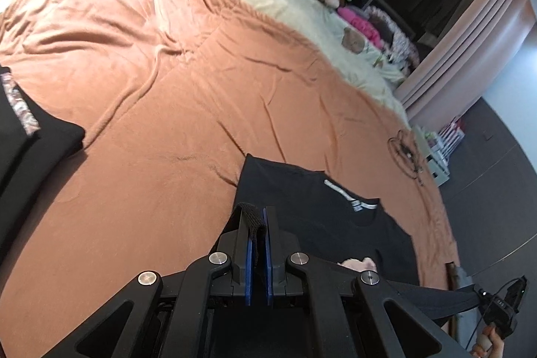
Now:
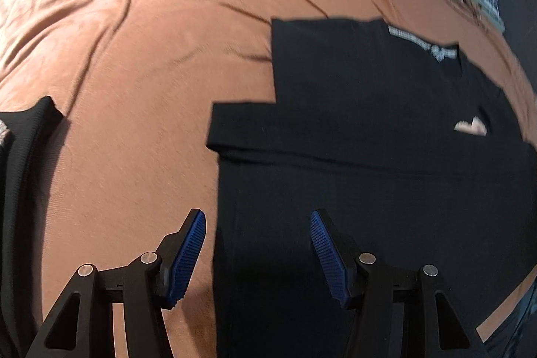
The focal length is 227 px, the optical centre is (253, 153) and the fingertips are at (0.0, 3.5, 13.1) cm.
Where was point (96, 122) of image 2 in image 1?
[109, 170]
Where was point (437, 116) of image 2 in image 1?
[333, 252]
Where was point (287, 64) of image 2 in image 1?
[244, 191]
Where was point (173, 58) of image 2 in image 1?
[175, 153]
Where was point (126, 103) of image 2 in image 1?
[135, 169]
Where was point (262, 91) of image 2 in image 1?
[223, 204]
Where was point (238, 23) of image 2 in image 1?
[225, 146]
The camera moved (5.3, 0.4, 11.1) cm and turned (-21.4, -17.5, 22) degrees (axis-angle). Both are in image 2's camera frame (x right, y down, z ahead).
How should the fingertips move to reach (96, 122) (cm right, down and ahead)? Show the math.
Same point in image 1: (109, 170)
Lens distortion: too large to triangulate
Depth ≈ 18.1 cm
Right of the camera ≈ -15.3 cm
Down from the camera ≈ -3.0 cm
Offset = (right, down, depth) − fingertips = (-15.3, -3.0, 18.1) − (0.0, 3.5, 13.1) = (-15.3, -6.5, 5.0) cm
Would closing now pinch that exact spot? no
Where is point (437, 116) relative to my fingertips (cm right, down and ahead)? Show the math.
Same point in image 1: (333, 252)
Lens distortion: too large to triangulate
Depth ≈ 19.2 cm
Right of the camera ≈ 20.6 cm
Down from the camera ≈ -4.2 cm
Offset = (right, down, depth) − fingertips = (20.6, -4.2, 19.2) − (0.0, 3.5, 13.1) = (20.6, -7.7, 6.1) cm
Would closing now pinch that exact spot? no
